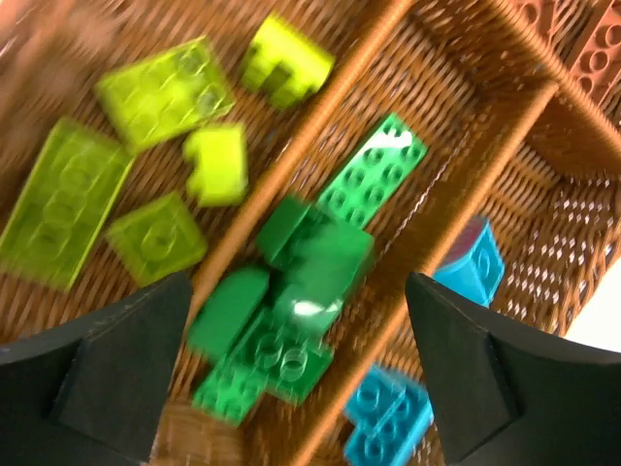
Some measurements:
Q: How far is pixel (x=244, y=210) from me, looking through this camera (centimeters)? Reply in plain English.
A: It's 15.3 centimeters away.
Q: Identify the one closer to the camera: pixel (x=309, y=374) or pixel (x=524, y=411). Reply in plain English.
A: It's pixel (x=524, y=411).
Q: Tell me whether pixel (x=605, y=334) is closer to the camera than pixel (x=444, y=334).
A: No.
